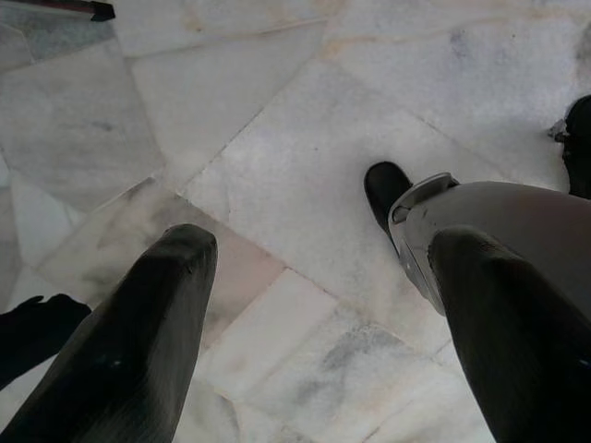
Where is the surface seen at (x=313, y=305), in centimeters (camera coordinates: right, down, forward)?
(2.2, 14.8, 66.1)

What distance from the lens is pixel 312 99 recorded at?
0.60 m

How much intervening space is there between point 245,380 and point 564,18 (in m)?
0.79

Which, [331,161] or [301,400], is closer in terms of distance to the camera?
[331,161]

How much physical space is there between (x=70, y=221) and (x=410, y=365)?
26.84 inches

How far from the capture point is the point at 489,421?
7.7cm

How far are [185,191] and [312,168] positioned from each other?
228 mm

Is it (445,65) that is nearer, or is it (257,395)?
(445,65)

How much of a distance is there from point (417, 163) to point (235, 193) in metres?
0.30

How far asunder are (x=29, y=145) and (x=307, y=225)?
1.768 feet

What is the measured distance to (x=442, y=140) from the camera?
1.932ft

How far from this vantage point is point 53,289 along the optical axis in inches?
29.17

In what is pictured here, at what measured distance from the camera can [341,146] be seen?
0.61 meters

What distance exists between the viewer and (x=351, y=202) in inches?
24.38

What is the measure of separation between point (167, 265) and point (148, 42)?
0.66 m

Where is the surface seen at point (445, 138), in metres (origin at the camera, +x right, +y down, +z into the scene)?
(0.228, -0.132, 0.588)

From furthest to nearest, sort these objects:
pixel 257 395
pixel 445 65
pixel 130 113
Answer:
pixel 257 395, pixel 130 113, pixel 445 65

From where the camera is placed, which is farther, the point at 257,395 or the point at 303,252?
the point at 257,395

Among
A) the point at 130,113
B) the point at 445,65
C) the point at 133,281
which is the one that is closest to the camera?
the point at 133,281

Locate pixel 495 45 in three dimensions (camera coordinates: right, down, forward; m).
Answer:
(0.291, -0.266, 0.557)

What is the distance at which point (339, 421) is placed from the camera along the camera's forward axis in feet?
2.31

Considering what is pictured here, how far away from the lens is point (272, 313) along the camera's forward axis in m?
0.67

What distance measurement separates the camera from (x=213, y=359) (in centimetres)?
71.2
